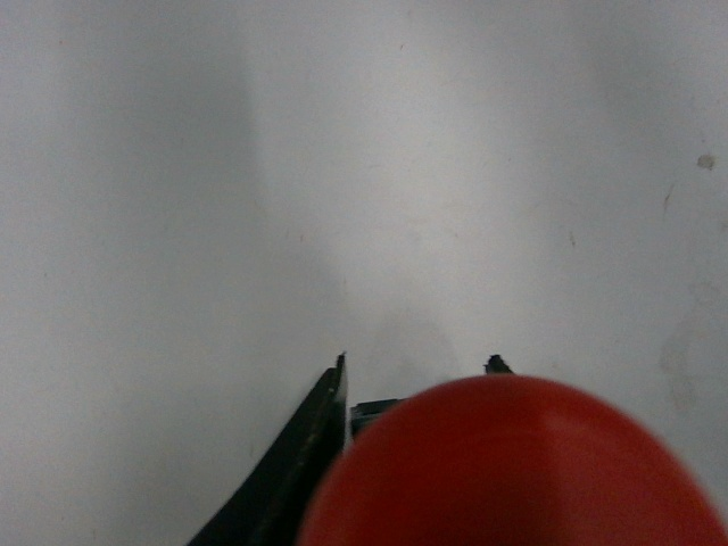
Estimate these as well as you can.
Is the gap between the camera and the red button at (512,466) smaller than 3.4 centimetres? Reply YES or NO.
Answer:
NO
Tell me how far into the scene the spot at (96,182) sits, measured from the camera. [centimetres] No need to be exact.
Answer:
around 12 centimetres
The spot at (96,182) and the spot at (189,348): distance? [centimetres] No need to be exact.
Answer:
around 5 centimetres
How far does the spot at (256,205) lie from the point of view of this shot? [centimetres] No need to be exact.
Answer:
around 12 centimetres
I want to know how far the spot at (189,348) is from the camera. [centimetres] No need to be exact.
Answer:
around 11 centimetres
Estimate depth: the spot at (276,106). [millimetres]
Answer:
around 126 millimetres
